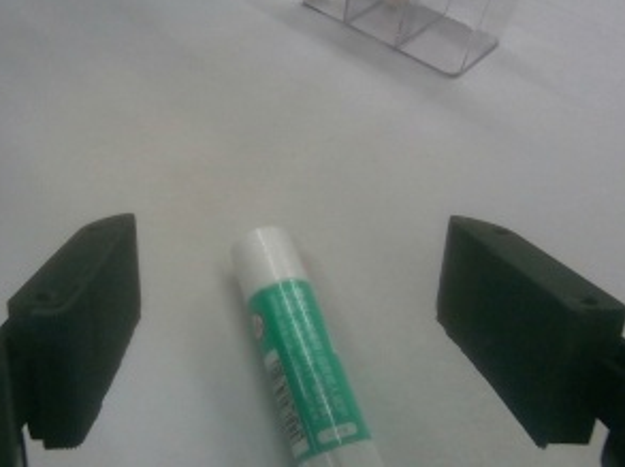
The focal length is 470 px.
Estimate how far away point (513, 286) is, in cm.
7.6
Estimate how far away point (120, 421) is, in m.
0.164
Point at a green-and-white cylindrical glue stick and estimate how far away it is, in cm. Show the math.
Pixel: (297, 357)
Edges: (265, 369), (331, 342)
Apparent size = √((331 − 265)² + (369 − 342)²) = 71 px
True size ≈ 2.4 cm
Distance from the camera = focal length × true size / apparent size = 470 × 2.4 / 71 = 15.9 cm
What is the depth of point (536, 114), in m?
0.258
